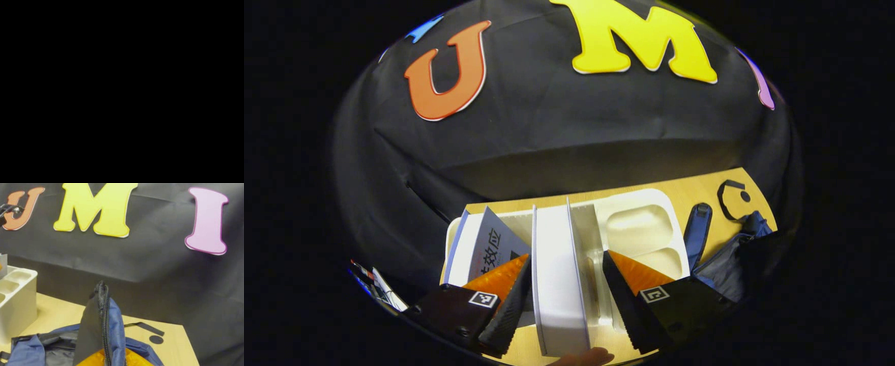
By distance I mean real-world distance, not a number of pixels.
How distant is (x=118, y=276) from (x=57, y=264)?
298 millimetres

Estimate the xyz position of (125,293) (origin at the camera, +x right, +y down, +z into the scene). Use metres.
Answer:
(0.014, 0.086, 0.629)

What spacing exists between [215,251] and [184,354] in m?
0.430

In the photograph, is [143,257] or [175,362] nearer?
[175,362]

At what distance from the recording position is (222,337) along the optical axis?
54.2 centimetres

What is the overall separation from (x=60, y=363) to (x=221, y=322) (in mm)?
640

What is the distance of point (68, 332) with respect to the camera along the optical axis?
39.4cm

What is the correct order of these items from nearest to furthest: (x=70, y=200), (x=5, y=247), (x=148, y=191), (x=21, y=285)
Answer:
(x=21, y=285) → (x=148, y=191) → (x=70, y=200) → (x=5, y=247)

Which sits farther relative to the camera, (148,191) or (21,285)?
(148,191)

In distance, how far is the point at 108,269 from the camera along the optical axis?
62.4 centimetres

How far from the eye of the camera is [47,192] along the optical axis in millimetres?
636

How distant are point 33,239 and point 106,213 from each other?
40.6 cm

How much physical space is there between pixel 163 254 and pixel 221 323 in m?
0.424

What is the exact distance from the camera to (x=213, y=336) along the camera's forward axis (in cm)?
56.0

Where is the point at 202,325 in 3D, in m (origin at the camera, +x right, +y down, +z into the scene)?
(0.356, 0.240, 0.578)

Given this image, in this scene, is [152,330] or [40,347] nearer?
[40,347]

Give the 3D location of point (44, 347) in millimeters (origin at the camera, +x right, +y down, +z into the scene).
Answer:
(-215, 220, 342)

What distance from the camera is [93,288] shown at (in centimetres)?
65.3

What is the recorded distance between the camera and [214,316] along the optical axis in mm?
552

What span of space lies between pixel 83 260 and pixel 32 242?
326 millimetres

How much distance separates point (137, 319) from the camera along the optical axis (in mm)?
649

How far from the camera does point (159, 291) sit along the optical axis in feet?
1.961

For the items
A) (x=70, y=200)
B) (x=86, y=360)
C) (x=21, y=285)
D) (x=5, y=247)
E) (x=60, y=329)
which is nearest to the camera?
(x=86, y=360)
